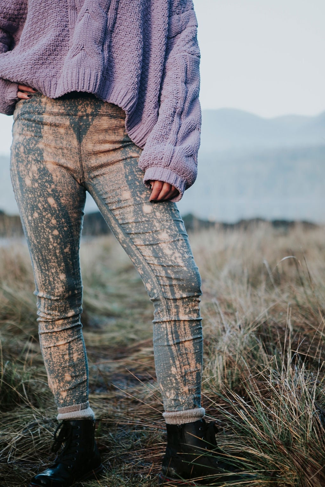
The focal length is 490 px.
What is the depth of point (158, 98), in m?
1.415
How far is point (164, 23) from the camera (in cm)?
140.3
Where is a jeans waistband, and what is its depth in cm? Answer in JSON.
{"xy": [69, 105], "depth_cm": 136.7}
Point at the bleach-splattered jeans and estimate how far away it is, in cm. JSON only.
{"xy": [137, 224], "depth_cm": 135.6}
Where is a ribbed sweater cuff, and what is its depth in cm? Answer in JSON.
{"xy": [165, 178], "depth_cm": 130.8}
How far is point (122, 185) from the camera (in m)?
1.372
